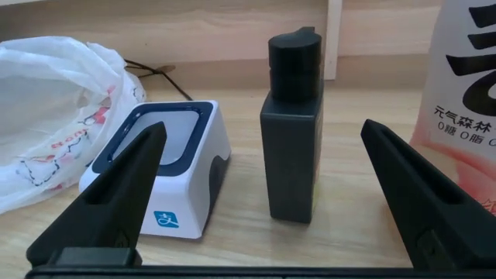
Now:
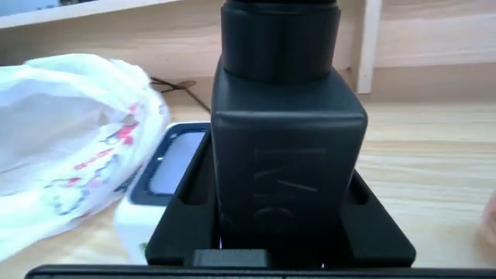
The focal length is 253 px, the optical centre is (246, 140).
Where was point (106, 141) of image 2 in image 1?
[84, 122]
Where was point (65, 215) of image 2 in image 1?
[38, 187]
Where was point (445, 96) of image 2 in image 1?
[399, 83]
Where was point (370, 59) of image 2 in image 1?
[335, 47]
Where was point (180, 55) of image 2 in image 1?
[160, 40]
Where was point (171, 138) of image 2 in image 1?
[136, 116]
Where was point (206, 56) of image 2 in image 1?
[185, 41]
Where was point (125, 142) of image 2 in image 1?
[98, 122]
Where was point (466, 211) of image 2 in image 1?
hidden
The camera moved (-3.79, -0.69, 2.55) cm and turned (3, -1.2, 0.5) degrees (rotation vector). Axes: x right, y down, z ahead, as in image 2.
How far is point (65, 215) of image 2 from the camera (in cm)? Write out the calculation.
Match in image 1: (38, 187)
Lens distortion: small
Corrected for the turn = (38, 187) rotated by (-3, 1.2, -0.5) degrees = (45, 202)
Shift in x = 45 - 65 = -20 px
Pixels from centre = 45 - 246 = -201 px
Depth = (focal length * move right - pixels from centre * move ahead) / shift = (253 * (-3.79) - (-201) * 2.55) / (-20) = (-958.87 - (-512.55)) / (-20) = -446.32 / (-20) = 22.3 cm
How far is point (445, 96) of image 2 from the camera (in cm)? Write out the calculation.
Match in image 1: (399, 83)
Lens distortion: small
Corrected for the turn = (399, 83) rotated by (-3, 1.2, -0.5) degrees = (404, 95)
Shift in x = 404 - 445 = -41 px
Pixels from centre = 404 - 246 = 158 px
Depth = (focal length * move right - pixels from centre * move ahead) / shift = (253 * (-3.79) - 158 * 2.55) / (-41) = (-958.87 - 402.9) / (-41) = -1361.77 / (-41) = 33.2 cm
